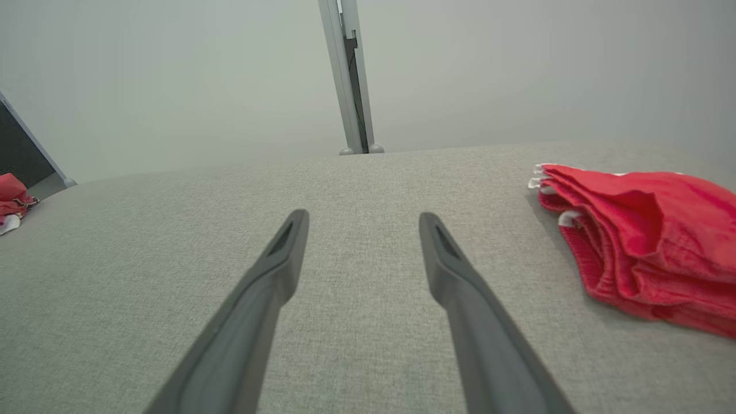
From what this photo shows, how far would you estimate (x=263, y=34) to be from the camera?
1.950ft

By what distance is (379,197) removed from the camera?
302mm

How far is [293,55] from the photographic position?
61.2 centimetres

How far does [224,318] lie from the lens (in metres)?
0.07

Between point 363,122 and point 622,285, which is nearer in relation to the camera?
point 622,285

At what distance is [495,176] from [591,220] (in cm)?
12.2

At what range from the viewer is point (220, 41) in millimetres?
612

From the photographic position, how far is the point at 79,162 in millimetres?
869

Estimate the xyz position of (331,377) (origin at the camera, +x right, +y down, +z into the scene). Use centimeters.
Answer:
(-2.1, 10.4, 16.4)

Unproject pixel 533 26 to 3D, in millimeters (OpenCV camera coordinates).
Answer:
(325, -343, 528)

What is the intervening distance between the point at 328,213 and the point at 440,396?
18.9 cm

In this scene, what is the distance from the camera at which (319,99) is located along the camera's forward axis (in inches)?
26.02

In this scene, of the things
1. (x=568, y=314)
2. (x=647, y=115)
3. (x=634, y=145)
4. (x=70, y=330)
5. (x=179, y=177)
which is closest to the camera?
(x=568, y=314)

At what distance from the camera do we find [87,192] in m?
0.47

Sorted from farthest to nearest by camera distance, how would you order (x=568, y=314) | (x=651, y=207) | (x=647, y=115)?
(x=647, y=115)
(x=568, y=314)
(x=651, y=207)

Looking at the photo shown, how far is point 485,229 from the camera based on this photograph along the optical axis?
0.24 m

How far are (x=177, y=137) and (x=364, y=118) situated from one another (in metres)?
0.53

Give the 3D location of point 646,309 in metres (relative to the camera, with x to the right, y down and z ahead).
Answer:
(0.165, 0.063, 0.156)

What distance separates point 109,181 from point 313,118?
1.408 ft

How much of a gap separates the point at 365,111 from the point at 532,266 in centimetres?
55.5

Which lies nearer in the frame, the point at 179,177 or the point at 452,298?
the point at 452,298

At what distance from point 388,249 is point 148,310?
20.2 cm

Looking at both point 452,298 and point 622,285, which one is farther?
point 622,285
